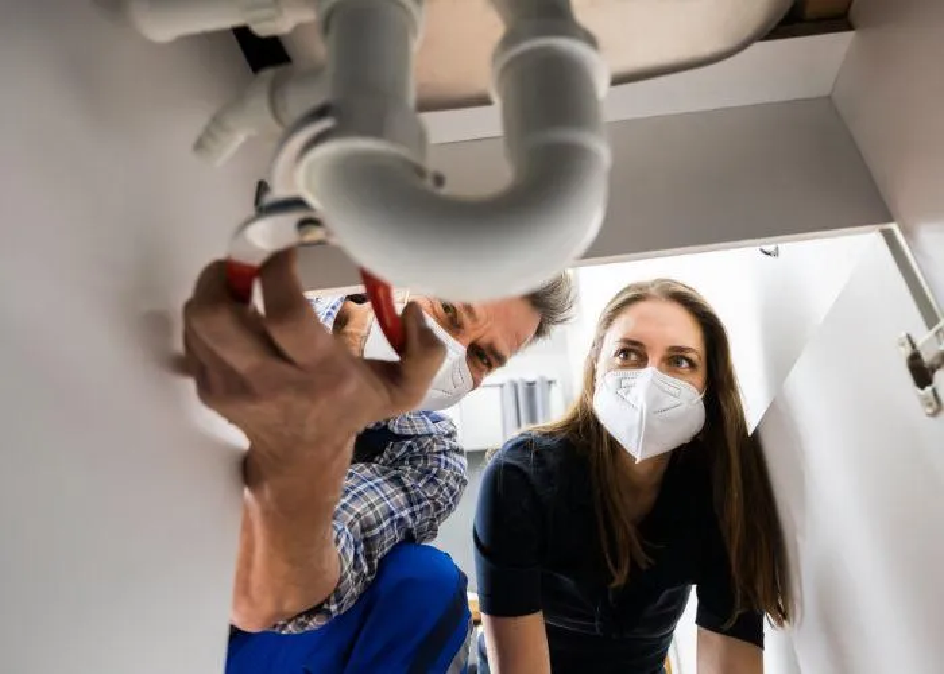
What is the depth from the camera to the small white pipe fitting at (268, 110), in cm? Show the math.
Edge pixels: (199, 157), (322, 67)
Physical size parallel to the image plane ≈ 8.7 cm
Apparent size = √((322 − 199)² + (157 − 67)²) = 152 px
Focal length ≈ 720 px
Distance = focal length × physical size ÷ apparent size = 720 × 8.7 ÷ 152 = 41.2 cm
